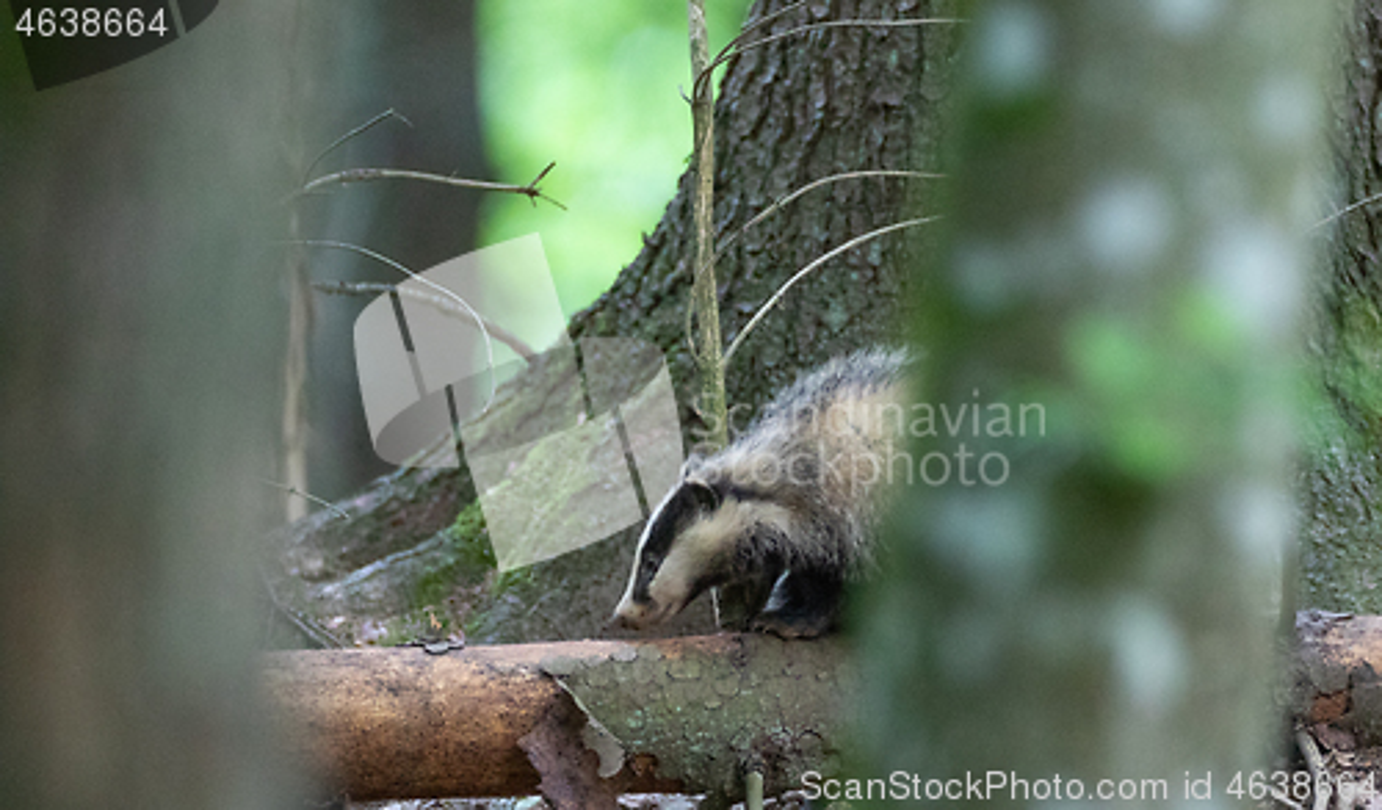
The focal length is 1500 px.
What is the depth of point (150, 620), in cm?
74.4
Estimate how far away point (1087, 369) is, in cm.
63.5
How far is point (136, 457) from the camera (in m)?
0.739
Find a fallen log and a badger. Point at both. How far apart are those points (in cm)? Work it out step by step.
Fallen log: pixel (565, 720), depth ~ 143.6 cm
Badger: pixel (780, 504), depth ~ 169.9 cm
Difference across the image ~ 29.2 cm
Depth difference = 169.9 - 143.6 = 26.3 cm
Total distance = sqrt(difference across the image**2 + depth difference**2) = sqrt(29.2**2 + 26.3**2) = 39.3 cm
